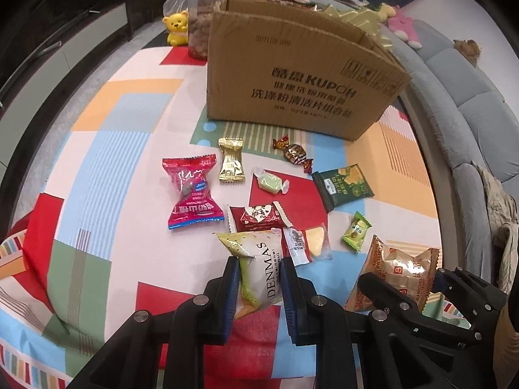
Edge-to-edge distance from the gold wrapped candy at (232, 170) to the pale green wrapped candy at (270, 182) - 1.3 cm
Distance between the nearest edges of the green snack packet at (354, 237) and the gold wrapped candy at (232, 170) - 13.4 cm
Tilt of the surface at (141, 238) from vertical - 90 deg
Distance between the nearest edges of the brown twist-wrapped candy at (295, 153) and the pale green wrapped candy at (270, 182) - 2.6 cm
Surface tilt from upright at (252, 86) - 3 deg
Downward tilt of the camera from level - 65 deg
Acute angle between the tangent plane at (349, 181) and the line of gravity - 88 deg
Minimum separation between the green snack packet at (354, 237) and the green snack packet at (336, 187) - 1.5 cm
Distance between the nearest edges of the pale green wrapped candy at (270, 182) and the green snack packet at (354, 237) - 8.6 cm
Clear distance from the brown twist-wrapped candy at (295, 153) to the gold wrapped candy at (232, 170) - 3.9 cm
